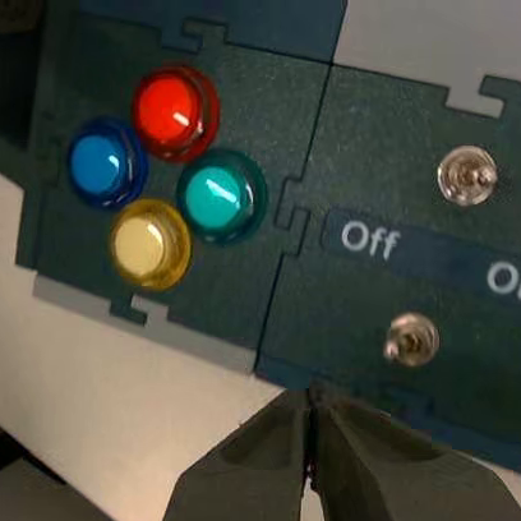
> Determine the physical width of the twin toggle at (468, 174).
0.7 inches
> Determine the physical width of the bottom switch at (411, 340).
0.7 inches
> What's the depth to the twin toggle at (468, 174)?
6.5 inches
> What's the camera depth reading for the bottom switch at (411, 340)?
7.0 inches
